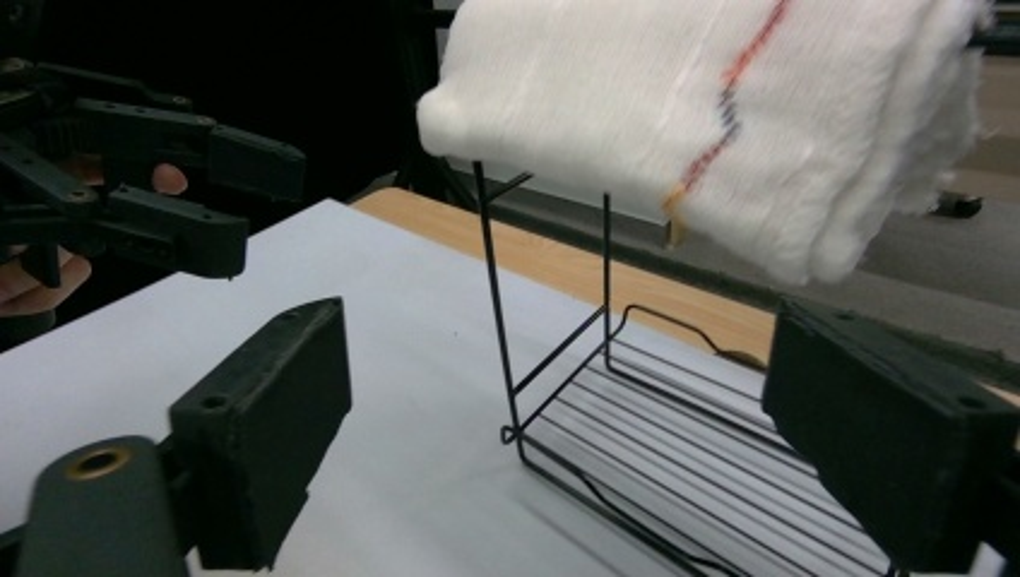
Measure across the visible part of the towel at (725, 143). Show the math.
Actual size ≈ 16.6 cm
Endpoints: (422, 143), (975, 143)
Size in the image = 975 - 422 = 553 px
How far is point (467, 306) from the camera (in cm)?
48.9
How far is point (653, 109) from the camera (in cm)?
13.2
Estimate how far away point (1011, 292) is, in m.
1.305
